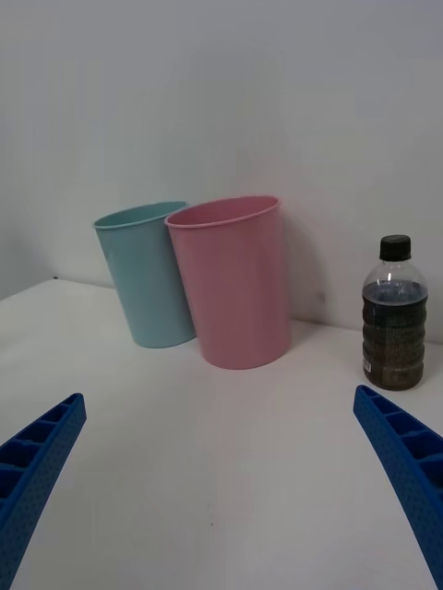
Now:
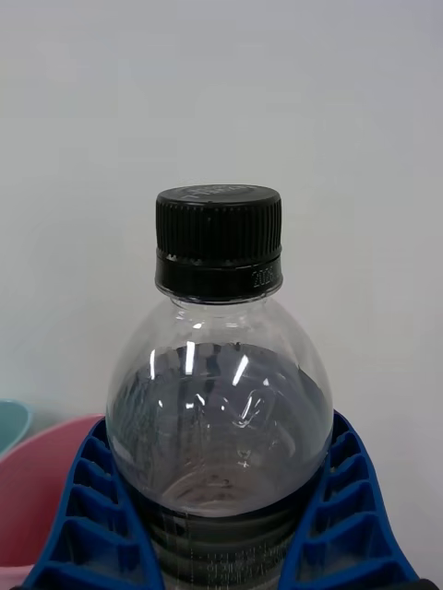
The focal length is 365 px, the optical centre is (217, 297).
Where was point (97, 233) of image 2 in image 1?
[230, 65]
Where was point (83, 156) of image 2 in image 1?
[224, 5]
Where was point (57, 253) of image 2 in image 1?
[202, 85]
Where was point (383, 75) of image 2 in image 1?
out of view
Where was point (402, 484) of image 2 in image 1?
[425, 226]
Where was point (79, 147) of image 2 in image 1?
out of view
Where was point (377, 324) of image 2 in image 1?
[415, 104]
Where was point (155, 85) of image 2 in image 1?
out of view
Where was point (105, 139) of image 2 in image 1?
out of view
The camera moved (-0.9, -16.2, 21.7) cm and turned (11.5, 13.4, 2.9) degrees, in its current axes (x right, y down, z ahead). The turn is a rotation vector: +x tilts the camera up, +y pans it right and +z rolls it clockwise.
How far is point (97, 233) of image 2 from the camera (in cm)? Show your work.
Match in image 1: (230, 65)
Lens distortion: too large to triangulate
Depth by eye ≈ 34.2 cm
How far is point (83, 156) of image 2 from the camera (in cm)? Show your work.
Match in image 1: (224, 5)
Lens distortion: too large to triangulate
Depth by eye ≈ 32.4 cm
